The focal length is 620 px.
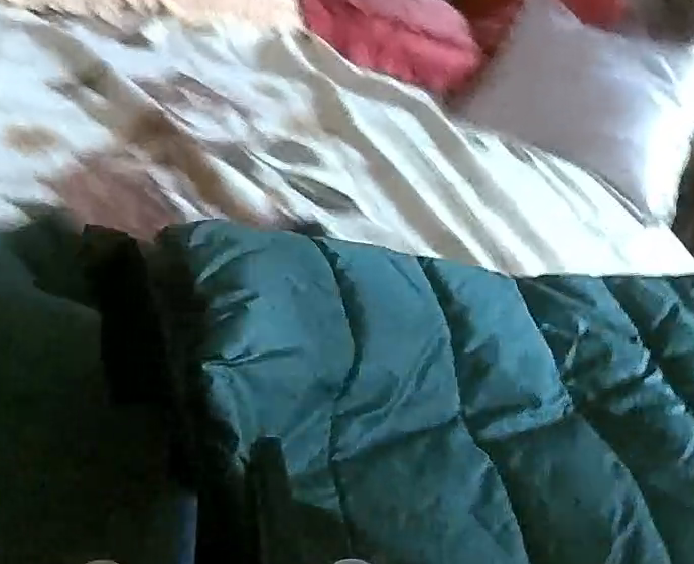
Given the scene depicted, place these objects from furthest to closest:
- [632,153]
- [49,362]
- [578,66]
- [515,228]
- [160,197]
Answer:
[578,66] > [632,153] > [515,228] > [160,197] > [49,362]

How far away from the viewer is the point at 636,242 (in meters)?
0.706

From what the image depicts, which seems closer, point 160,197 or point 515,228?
point 160,197

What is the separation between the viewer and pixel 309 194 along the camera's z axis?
1.489 feet

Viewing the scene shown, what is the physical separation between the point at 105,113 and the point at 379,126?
27.9 cm

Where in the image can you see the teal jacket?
[479, 418]

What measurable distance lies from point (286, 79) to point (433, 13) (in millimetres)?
457

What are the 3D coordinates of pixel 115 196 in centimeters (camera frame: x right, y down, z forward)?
(-14.3, -5.5, 36.6)

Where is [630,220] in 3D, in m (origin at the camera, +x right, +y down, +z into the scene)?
(0.377, -0.083, 0.758)

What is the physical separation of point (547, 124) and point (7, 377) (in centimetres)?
86.8

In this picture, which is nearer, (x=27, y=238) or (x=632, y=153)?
(x=27, y=238)

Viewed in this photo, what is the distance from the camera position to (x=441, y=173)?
57.5 cm

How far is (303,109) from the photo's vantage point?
0.578 metres

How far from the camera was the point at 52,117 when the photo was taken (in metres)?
0.408

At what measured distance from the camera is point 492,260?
49.1cm

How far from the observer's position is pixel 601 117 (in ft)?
2.792

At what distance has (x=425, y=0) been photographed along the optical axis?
97.2 centimetres

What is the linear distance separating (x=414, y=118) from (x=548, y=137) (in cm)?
29.9
